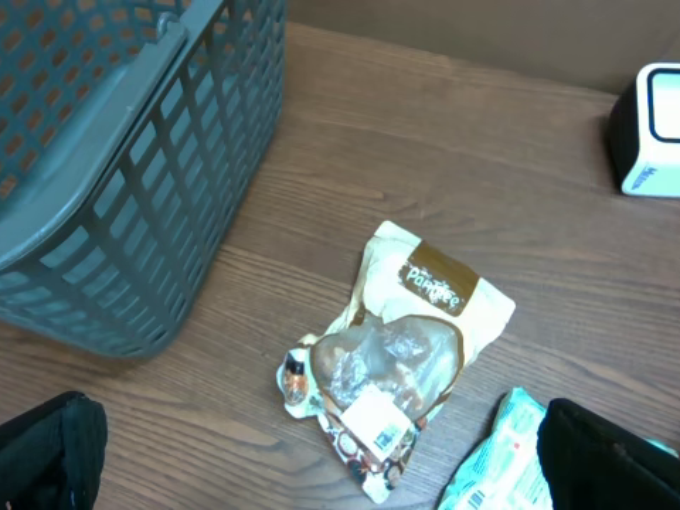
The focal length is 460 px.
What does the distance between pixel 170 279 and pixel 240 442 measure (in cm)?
16.0

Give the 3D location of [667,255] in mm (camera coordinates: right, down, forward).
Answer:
(346, 1, 499)

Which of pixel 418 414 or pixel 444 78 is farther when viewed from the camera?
pixel 444 78

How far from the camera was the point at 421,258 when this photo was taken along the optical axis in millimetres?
459

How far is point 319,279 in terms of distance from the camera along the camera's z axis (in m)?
0.473

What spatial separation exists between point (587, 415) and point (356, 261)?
0.402 meters

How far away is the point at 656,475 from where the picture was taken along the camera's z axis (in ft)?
0.219

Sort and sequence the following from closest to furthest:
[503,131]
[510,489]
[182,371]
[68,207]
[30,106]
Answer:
[68,207]
[510,489]
[182,371]
[30,106]
[503,131]

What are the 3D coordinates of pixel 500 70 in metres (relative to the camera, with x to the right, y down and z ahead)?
(0.218, -0.251, 0.633)

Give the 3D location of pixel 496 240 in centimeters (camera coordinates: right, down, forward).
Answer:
(16.8, -1.6, 50.3)

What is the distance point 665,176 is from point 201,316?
50.8 cm

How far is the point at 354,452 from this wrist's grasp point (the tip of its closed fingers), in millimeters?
309

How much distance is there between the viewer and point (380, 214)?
0.514 meters

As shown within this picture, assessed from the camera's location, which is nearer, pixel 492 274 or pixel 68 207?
pixel 68 207

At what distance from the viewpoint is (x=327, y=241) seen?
1.626 feet

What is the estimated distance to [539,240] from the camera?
505mm

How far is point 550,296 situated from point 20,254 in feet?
1.481

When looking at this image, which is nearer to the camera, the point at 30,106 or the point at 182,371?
the point at 182,371

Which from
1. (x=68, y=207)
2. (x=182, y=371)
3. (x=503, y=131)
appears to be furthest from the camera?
(x=503, y=131)

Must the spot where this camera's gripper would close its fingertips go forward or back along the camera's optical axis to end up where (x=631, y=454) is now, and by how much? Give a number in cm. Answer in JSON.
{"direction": "back", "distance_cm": 2.3}

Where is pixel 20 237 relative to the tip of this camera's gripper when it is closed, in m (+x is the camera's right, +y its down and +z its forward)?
(-0.130, -0.042, 0.092)

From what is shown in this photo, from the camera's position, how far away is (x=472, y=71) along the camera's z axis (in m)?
0.631

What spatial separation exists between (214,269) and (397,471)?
0.259 meters

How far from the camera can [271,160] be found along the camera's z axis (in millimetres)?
547

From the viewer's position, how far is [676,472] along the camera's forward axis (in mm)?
67

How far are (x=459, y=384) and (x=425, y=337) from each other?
5.7cm

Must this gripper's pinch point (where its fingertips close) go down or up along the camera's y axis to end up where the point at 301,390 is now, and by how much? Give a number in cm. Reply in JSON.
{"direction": "down", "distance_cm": 7.9}
